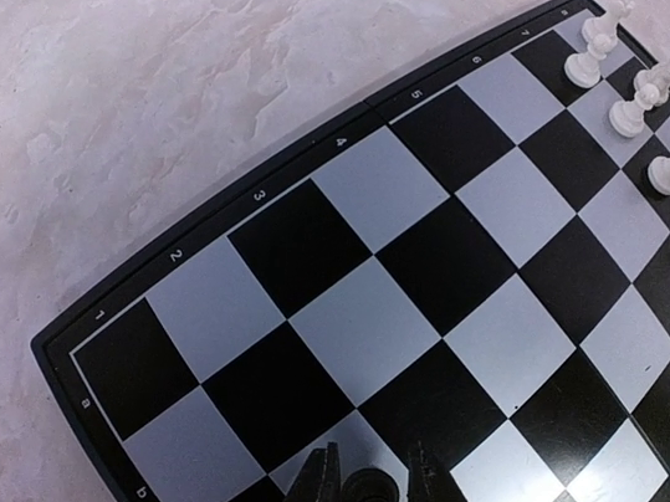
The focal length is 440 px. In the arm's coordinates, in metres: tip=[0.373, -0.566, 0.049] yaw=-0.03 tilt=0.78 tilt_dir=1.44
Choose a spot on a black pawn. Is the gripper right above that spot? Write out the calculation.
Black pawn: at (369, 496)
Going straight down, the gripper lands at: (367, 454)
Gap right in the picture ≈ -0.001 m
Gap up in the picture ≈ -0.010 m
Picture right, in the arm's axes = (cos(yaw), sin(yaw)) = (cos(-0.03), sin(-0.03)) = (1.000, -0.030)
Picture up, in the arm's axes = (-sin(yaw), cos(yaw)) = (0.030, 1.000)
Move = gap right * picture right + gap up * picture up = -0.001 * (1.000, -0.030) + (-0.010) * (0.030, 1.000) = (-0.001, -0.010) m
New position = tip + move = (0.373, -0.566) + (-0.001, -0.010) = (0.372, -0.576) m
Length of the move = sqrt((-0.001)^2 + (-0.010)^2) = 0.010 m
Lined up (within 0.02 m)? 0.010 < 0.02, so yes
